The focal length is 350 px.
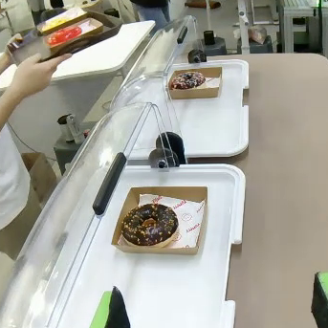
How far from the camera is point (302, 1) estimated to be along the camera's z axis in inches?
83.18

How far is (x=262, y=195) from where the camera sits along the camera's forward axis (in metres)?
0.594

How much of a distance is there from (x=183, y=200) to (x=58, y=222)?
0.269 meters

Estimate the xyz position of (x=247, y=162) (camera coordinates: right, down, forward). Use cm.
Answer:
(16.4, -0.5, 67.0)

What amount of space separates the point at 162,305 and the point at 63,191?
20.9cm

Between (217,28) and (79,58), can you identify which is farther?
(217,28)

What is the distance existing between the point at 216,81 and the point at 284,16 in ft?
5.005

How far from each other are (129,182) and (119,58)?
2.487 feet

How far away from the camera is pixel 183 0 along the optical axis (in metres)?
4.333

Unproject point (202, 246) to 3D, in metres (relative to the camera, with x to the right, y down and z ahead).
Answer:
(0.059, 0.129, 0.529)

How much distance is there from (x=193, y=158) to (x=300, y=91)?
376 millimetres

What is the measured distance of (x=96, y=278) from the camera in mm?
519

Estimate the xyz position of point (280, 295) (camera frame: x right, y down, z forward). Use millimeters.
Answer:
(162, 183, 442)

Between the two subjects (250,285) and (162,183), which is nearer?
(250,285)

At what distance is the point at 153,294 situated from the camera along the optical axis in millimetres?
480

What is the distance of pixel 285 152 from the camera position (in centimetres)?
67.1

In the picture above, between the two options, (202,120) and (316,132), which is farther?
(202,120)

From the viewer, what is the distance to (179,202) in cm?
60.1

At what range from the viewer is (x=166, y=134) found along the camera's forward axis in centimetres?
65.5

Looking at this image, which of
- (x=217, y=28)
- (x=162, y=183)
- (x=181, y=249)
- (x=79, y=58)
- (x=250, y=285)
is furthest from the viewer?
(x=217, y=28)

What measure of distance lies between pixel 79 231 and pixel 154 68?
0.387 meters

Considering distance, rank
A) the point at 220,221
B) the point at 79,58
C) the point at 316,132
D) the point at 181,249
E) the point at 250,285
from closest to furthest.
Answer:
the point at 250,285, the point at 181,249, the point at 220,221, the point at 316,132, the point at 79,58

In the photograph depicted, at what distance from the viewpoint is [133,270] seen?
1.699 ft
